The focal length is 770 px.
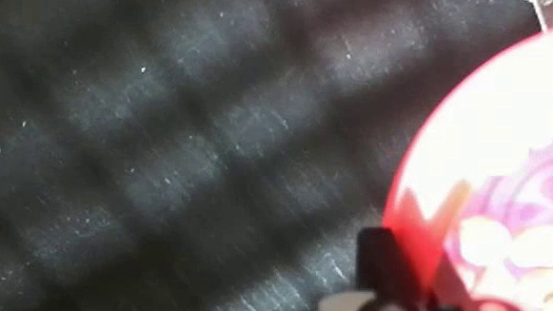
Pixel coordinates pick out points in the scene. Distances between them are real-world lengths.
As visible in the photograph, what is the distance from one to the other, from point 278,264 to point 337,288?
1.29 inches

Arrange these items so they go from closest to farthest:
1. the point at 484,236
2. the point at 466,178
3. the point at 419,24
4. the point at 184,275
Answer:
the point at 466,178
the point at 484,236
the point at 419,24
the point at 184,275

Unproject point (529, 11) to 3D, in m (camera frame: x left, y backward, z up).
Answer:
(-0.102, -0.316, 0.058)

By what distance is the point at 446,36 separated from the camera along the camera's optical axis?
0.32m

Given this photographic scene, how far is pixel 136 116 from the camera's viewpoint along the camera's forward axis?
322 millimetres

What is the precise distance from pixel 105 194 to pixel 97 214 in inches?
0.44

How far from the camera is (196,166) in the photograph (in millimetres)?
335

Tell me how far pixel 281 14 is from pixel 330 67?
0.101 feet

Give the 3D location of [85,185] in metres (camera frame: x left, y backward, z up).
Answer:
(0.083, -0.333, -0.013)

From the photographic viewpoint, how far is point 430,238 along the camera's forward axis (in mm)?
156

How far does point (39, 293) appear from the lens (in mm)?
356

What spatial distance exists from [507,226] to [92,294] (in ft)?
0.74

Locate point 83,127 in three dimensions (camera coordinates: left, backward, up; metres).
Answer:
(0.080, -0.321, 0.012)

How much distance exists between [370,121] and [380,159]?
20 millimetres

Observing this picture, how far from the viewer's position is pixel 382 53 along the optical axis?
0.32 metres

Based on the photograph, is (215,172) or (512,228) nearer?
(512,228)

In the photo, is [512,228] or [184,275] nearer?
[512,228]

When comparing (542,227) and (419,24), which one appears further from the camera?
(419,24)

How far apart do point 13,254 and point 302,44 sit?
0.16m

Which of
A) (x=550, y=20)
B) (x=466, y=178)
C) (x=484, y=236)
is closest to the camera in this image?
(x=466, y=178)

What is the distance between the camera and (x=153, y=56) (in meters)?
0.31

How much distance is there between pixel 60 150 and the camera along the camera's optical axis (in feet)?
1.07

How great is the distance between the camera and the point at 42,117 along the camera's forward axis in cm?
31.8
